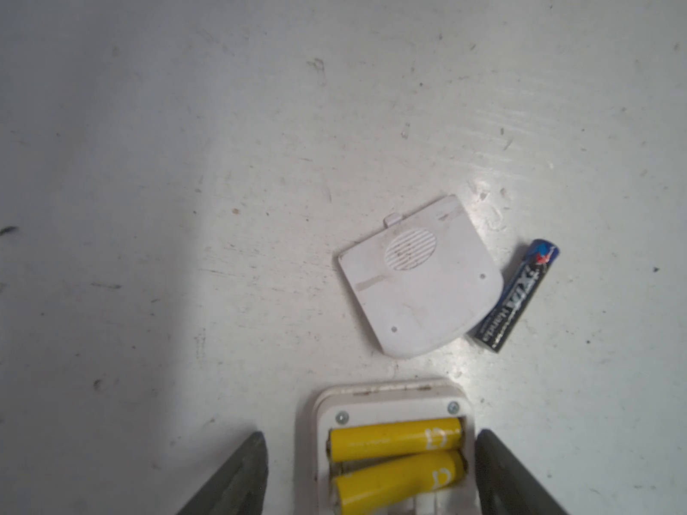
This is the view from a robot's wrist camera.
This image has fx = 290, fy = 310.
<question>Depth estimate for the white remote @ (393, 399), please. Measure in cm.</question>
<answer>8.8 cm.</answer>
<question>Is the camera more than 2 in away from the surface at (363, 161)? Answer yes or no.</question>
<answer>Yes.</answer>
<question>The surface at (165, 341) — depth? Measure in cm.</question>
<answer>9.6 cm.</answer>
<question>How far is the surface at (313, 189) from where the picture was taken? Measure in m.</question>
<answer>0.102 m.</answer>
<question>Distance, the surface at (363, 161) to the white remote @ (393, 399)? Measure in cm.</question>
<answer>7.6 cm.</answer>
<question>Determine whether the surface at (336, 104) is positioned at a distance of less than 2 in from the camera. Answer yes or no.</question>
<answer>No.</answer>
